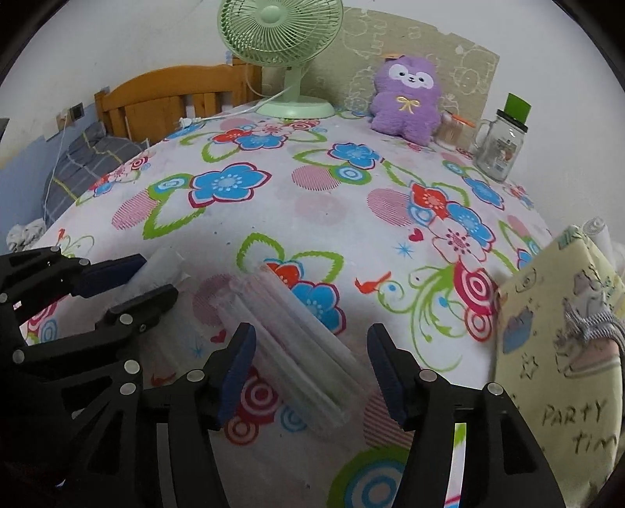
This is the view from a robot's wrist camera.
lens-to-spot at (439, 287) distance: 16.8 centimetres
the spot at (279, 457) depth (from camera): 9.1 centimetres
range to the spot at (301, 151): 29.2 centimetres
the spot at (350, 285) depth value: 16.1 centimetres
the spot at (279, 139) to the spot at (296, 209) depth separation: 10.9 centimetres
the spot at (475, 134) z-depth: 40.9 centimetres
